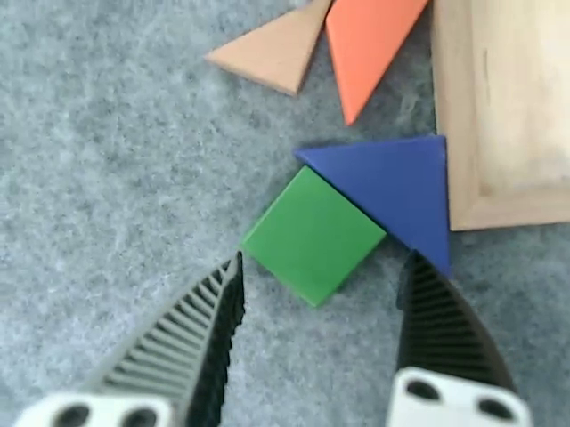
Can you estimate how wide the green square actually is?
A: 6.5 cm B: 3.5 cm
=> B: 3.5 cm
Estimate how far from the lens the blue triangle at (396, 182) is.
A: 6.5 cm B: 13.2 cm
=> B: 13.2 cm
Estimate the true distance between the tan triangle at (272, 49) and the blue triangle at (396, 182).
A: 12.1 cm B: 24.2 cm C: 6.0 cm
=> C: 6.0 cm
